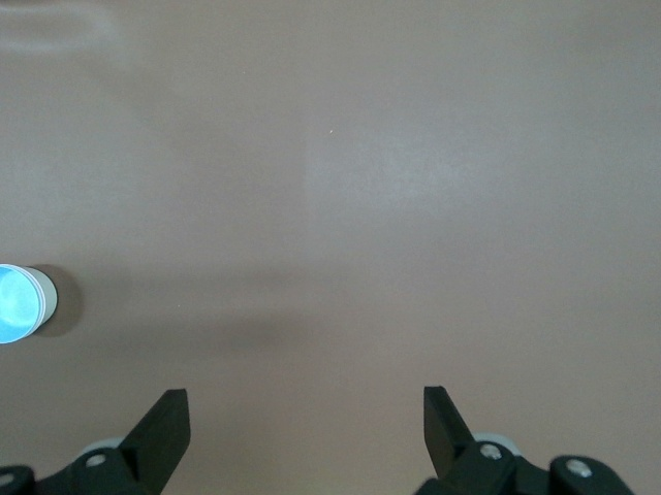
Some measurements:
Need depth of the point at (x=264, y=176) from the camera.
62.8 centimetres.
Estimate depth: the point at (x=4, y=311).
59.4 centimetres.
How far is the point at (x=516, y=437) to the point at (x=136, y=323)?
65.5 centimetres.
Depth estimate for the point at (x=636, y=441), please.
66.2 centimetres.
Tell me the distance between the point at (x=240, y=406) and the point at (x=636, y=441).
66.3 centimetres.
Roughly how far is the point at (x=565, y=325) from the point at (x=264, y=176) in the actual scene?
54.1 centimetres.
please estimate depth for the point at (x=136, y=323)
64.7 centimetres.
